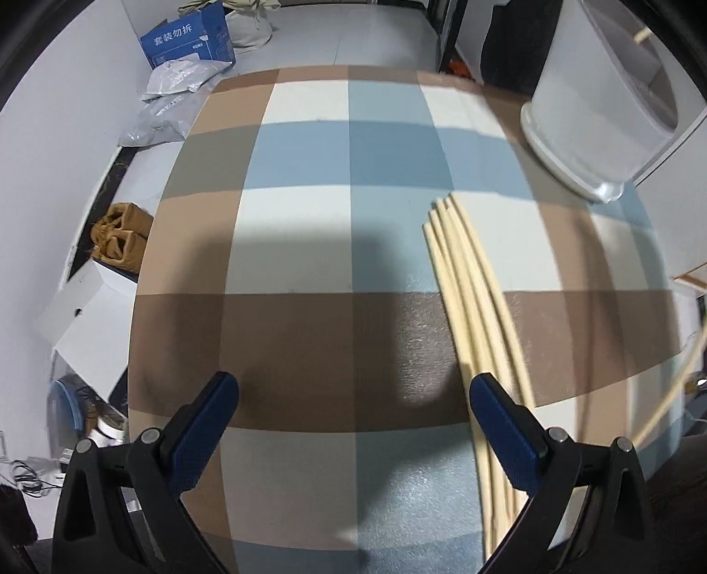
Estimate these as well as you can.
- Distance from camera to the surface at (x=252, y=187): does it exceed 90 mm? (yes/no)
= yes
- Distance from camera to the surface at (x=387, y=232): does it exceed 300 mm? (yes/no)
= no
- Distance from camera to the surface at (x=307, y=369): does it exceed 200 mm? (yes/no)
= no
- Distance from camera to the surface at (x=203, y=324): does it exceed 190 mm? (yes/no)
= no
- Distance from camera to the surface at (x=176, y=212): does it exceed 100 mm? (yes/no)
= yes
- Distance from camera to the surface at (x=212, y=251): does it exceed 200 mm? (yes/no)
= no
